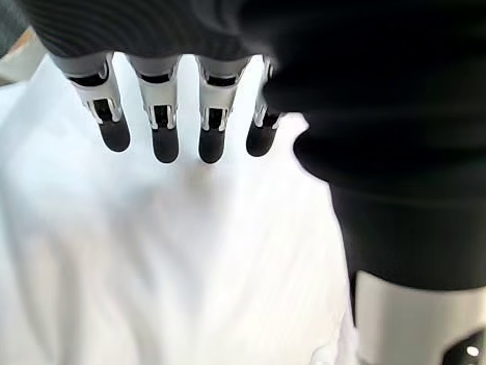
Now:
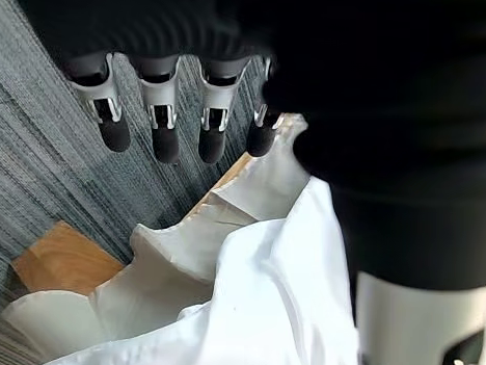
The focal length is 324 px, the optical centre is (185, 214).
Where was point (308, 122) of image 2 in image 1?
on the gripper
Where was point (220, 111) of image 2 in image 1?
on the gripper
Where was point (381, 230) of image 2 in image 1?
on the gripper
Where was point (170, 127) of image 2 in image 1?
on the gripper
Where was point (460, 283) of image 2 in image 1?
on the gripper
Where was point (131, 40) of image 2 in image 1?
on the gripper
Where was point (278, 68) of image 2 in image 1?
on the gripper
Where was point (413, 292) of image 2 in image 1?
on the gripper
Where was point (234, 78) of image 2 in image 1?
on the gripper
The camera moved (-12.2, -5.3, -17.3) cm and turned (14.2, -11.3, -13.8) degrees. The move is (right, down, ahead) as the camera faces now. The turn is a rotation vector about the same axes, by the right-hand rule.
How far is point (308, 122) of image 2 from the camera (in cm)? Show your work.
Match in image 1: it moves with the camera, so can't triangulate
Estimated depth: about 7.0 cm
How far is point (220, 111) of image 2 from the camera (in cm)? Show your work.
Match in image 1: it moves with the camera, so can't triangulate
Estimated depth: about 15.3 cm
